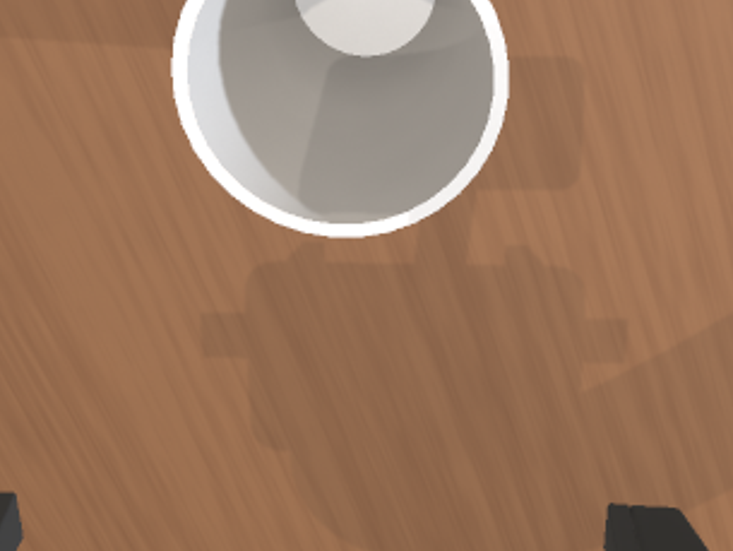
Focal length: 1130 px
### Is the distance from the camera to the cup at [340, 70] smaller than the distance from the camera to the point at [592, 299]? Answer yes or no.
Yes.

### For this image, determine the depth of the point at [635, 140]. [mm] No need to be exact. Leave out the unit.
346

### From this vantage point, how far off is the point at [352, 453] in mm? No need to be exact. Leave out the unit.
398

### depth of the point at [191, 532] relative to the point at [621, 143], how much more
[mm] No need to be exact. Leave out the unit.
68

